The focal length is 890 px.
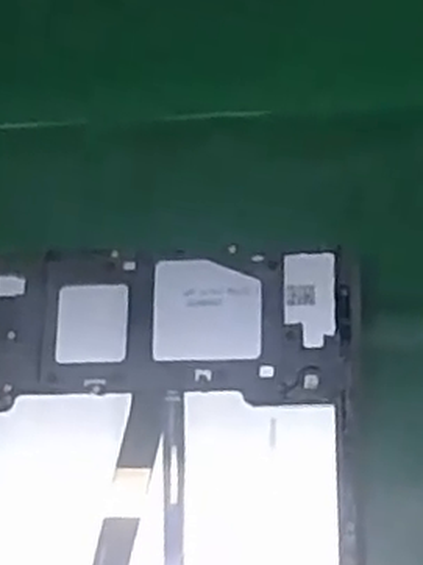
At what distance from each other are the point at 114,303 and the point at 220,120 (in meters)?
0.102

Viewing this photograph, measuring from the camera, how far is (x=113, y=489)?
1.078 feet

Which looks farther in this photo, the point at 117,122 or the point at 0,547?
the point at 117,122

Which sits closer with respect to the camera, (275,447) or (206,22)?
(275,447)

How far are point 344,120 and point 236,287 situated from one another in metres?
0.102

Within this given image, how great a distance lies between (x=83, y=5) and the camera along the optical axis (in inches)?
17.47

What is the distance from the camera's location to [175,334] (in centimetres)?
35.0

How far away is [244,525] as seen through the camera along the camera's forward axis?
0.317 m

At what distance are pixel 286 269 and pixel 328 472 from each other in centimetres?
8.3

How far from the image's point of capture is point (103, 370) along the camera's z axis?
0.346 m

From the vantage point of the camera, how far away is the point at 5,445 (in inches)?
13.48

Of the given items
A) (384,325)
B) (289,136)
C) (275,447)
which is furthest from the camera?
(289,136)

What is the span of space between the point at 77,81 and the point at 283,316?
157 millimetres

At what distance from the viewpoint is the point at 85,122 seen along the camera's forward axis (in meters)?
0.417

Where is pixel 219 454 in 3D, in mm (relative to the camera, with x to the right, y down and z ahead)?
(3, 64, 328)

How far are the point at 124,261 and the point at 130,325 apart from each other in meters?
0.027

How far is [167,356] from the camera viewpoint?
0.346m

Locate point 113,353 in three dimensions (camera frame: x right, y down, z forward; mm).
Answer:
(-38, 28, 349)

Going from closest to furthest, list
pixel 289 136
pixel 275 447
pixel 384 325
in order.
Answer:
1. pixel 275 447
2. pixel 384 325
3. pixel 289 136

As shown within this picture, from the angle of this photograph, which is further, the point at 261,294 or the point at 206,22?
the point at 206,22

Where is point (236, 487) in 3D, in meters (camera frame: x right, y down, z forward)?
(0.009, 0.076, 0.323)

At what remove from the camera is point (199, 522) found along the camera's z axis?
0.319 meters

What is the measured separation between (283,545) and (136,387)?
0.083m
